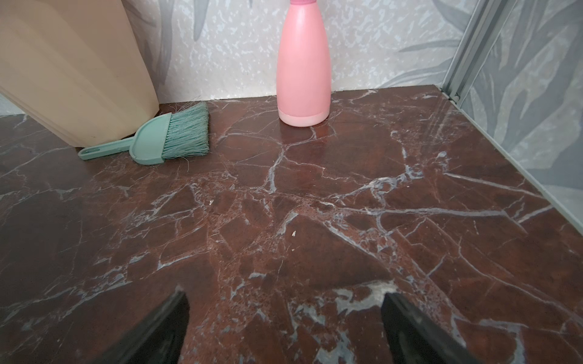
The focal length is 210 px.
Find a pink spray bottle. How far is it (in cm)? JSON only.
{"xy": [304, 69], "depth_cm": 26.6}
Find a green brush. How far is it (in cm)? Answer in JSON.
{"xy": [171, 137], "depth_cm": 31.3}
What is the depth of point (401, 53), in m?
0.37
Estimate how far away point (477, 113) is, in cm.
36.1
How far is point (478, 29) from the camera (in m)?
0.32
